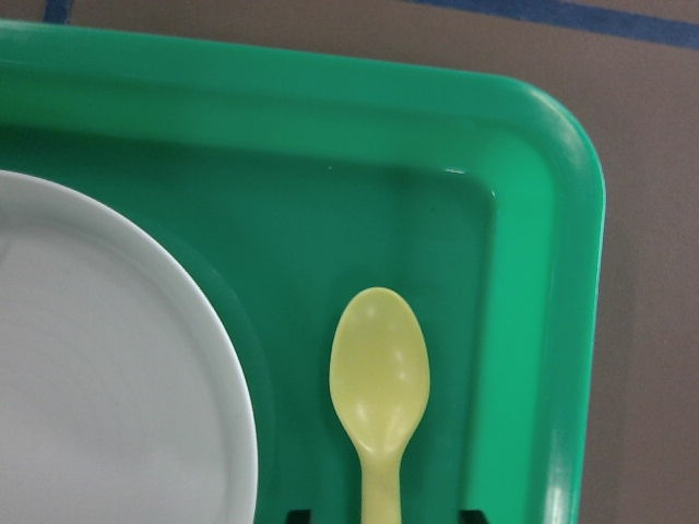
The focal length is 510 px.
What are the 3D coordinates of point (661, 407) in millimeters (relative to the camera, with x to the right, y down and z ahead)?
(113, 52, 183)

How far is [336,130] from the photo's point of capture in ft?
0.537

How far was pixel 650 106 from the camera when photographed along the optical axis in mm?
186

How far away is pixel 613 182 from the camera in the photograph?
0.185 metres

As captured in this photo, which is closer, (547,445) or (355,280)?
(547,445)

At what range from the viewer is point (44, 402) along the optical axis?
0.558 feet

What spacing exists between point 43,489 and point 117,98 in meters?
0.132

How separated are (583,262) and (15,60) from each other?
0.179 meters

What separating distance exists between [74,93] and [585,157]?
159mm

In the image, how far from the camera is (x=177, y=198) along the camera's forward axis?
0.178m

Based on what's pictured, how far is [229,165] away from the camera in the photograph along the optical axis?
7.03 inches

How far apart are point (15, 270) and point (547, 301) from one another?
0.175 metres

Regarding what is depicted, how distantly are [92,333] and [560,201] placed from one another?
0.158 metres

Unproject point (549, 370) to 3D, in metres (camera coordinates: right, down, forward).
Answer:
(0.062, 0.033, 0.158)

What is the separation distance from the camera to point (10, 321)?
0.554ft

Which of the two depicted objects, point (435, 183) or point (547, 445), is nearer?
point (547, 445)

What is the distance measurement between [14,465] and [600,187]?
210 millimetres

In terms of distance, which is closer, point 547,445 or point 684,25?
point 547,445

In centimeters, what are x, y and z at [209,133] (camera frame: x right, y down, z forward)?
(-4.8, -4.5, 17.2)

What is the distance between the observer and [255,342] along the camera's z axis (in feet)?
0.583

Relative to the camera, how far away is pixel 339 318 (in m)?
0.178
